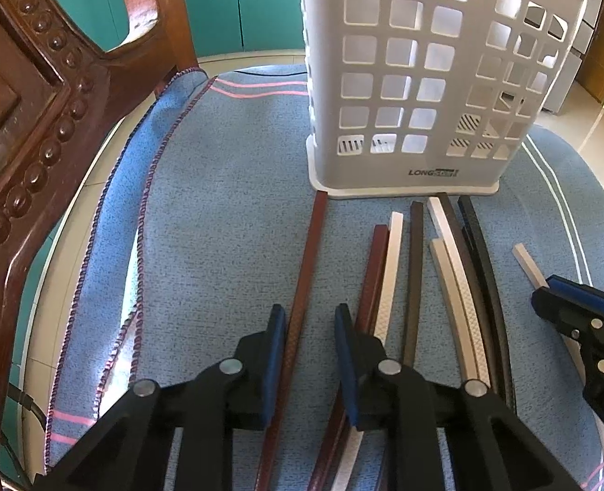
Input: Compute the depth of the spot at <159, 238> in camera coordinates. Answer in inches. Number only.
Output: 5.2
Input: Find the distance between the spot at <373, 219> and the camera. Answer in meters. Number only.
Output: 0.154
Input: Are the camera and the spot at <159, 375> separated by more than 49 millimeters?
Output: Yes.
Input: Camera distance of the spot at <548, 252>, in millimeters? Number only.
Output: 134
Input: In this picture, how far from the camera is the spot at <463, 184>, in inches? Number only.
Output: 6.2
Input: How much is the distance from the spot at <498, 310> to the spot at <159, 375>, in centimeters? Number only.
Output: 16.5
